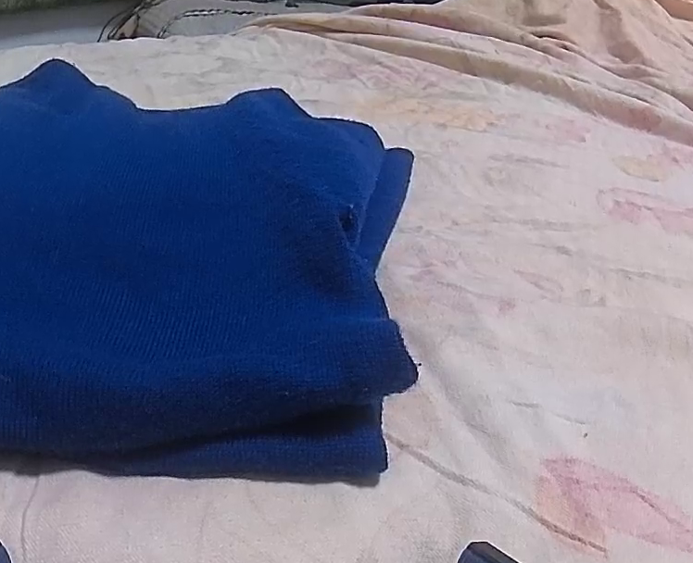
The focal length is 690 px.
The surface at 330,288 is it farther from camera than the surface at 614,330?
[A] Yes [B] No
[B] No

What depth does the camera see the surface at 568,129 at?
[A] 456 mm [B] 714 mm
[A] 456 mm

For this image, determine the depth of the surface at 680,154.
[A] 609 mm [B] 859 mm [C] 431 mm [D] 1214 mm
[C] 431 mm

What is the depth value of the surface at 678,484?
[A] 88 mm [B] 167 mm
[B] 167 mm

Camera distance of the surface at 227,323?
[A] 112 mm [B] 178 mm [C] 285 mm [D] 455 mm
[B] 178 mm

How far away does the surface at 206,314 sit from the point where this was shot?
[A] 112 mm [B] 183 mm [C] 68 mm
[B] 183 mm

